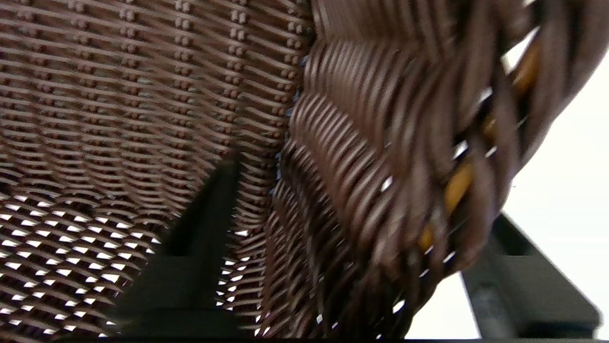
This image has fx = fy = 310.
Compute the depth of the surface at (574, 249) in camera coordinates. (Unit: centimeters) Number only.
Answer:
23.2
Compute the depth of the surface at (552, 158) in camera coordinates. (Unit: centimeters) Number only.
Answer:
20.0
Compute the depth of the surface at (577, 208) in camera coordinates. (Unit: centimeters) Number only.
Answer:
21.6
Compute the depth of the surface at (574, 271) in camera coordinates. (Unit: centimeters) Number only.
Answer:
24.2
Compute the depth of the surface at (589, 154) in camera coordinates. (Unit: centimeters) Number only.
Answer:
19.7
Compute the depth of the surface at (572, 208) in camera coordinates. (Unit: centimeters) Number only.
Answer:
21.6
